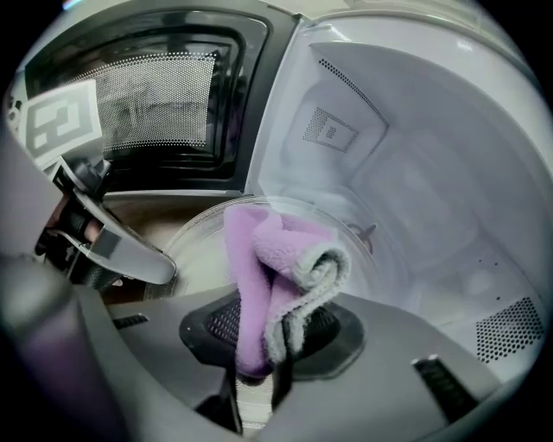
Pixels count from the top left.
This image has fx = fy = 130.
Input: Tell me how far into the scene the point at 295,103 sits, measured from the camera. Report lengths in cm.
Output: 11.3 centimetres
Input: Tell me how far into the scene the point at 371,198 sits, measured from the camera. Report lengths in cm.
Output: 27.8 centimetres
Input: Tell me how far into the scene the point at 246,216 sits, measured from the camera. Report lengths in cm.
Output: 10.4 centimetres
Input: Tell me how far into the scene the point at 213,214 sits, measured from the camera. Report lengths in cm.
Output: 14.3 centimetres
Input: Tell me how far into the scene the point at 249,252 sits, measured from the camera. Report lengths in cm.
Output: 8.5 centimetres
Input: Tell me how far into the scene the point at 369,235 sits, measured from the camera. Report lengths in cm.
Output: 22.1 centimetres
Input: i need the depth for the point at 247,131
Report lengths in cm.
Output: 13.5 centimetres
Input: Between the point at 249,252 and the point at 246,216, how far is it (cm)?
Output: 3.2 centimetres
